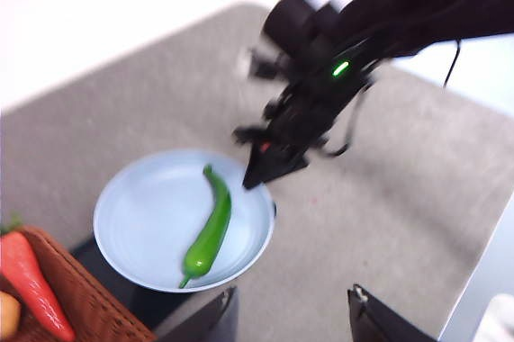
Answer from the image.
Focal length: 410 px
Query: How far apart are the jaw tips and the pepper?
A. 17.4 in
B. 29.8 in
C. 10.2 in
Result: A.
Query: tcp to the basket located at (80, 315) along the approach axis, how far
A. 11.1 in
B. 7.0 in
Result: A.
Query: Across and up/down, how far is the basket from where the TCP is pointing?
A. right: 9.6 in, then down: 7.8 in
B. left: 9.6 in, then down: 7.8 in
C. right: 9.6 in, then up: 7.8 in
D. left: 9.6 in, then up: 7.8 in
Result: B.
